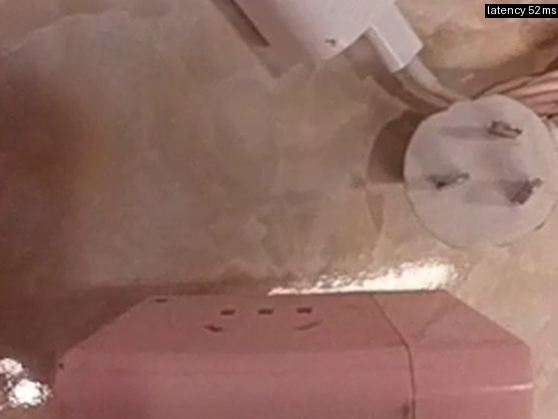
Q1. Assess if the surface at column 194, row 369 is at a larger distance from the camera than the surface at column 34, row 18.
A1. no

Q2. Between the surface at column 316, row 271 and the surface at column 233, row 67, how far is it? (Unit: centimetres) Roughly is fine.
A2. 5 centimeters

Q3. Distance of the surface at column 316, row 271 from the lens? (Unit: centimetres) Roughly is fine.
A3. 16 centimeters

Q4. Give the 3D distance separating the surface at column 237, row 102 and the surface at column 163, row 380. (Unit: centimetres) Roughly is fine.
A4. 8 centimeters

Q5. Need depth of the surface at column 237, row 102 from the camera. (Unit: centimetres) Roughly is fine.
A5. 15 centimeters

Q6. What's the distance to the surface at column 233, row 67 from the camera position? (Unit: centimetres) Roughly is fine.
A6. 14 centimeters

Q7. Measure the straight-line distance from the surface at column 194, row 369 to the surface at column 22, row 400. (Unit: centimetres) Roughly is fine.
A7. 8 centimeters

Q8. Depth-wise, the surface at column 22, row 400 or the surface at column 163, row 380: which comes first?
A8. the surface at column 163, row 380

